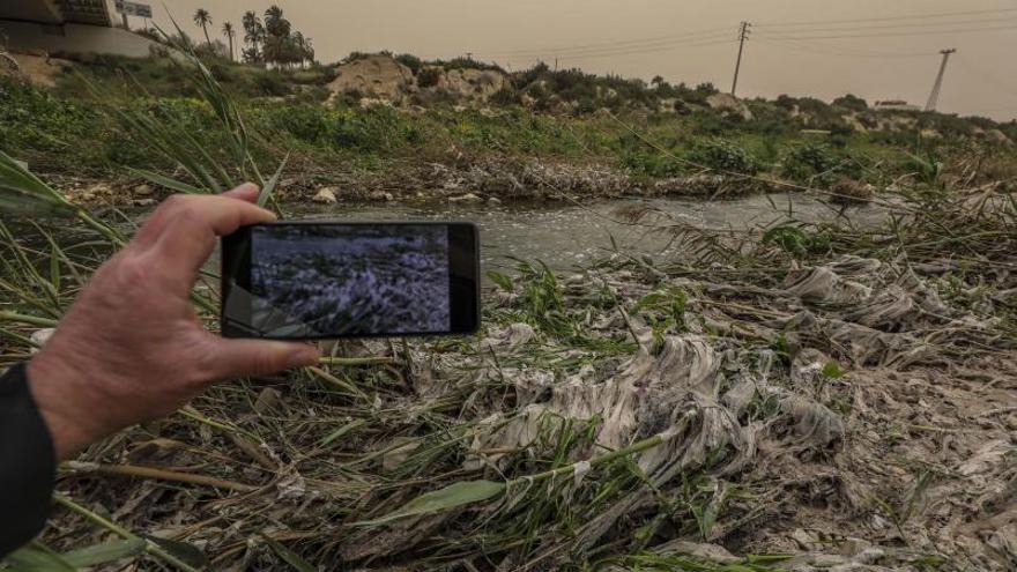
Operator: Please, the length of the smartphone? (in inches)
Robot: About 5.8 in.
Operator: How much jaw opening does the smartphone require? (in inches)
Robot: Close to 2.6 in.
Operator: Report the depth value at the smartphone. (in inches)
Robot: It's about 14.1 in away.
